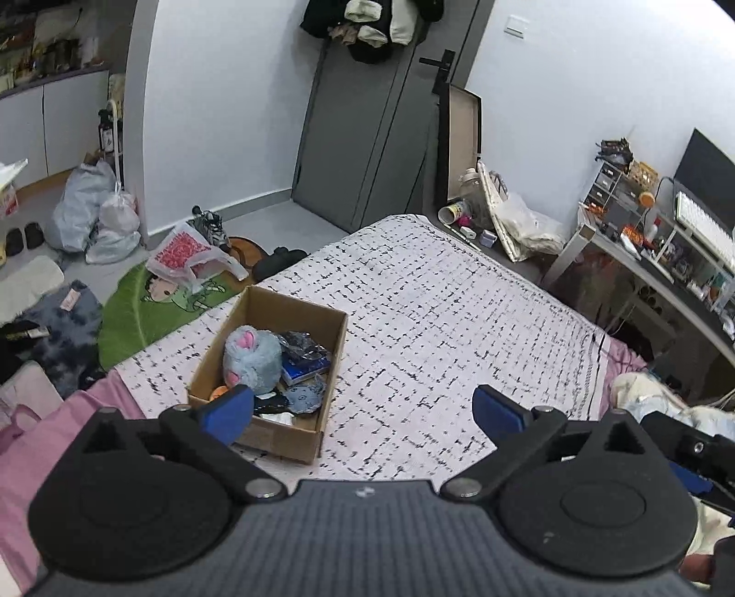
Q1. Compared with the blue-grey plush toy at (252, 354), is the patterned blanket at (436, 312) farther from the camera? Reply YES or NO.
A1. YES.

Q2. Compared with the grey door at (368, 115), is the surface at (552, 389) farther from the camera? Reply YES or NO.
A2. NO.

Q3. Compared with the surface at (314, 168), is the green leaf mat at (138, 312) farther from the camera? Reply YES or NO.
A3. NO.

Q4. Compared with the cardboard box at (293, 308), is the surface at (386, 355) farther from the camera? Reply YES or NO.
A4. YES.

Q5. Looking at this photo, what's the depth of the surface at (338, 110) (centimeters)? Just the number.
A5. 151.0

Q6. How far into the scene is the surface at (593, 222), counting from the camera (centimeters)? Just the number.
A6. 79.1

